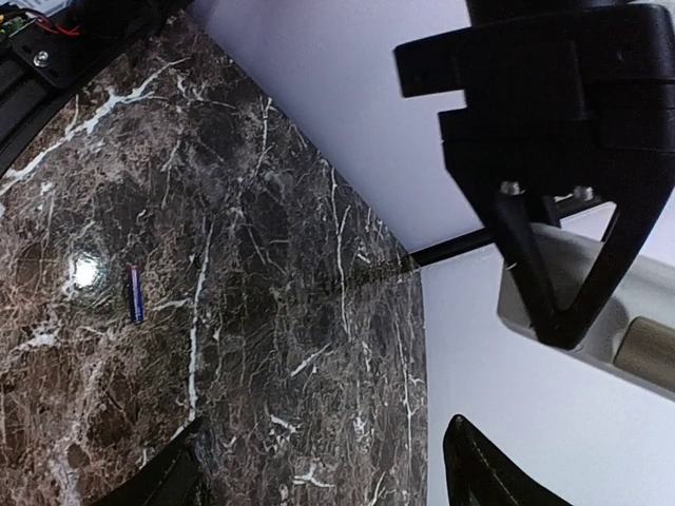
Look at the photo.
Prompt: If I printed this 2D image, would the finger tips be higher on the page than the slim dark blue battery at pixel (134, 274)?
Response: No.

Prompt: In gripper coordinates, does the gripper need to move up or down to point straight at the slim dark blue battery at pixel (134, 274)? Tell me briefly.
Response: Move the gripper down.

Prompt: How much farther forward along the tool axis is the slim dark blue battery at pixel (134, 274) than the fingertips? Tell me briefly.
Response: About 152 millimeters, forward only.

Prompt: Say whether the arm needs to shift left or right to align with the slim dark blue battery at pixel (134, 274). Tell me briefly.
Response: Left for the slim dark blue battery at pixel (134, 274).

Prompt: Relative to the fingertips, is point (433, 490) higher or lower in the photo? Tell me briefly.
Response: In the photo, point (433, 490) appears lower than the fingertips.

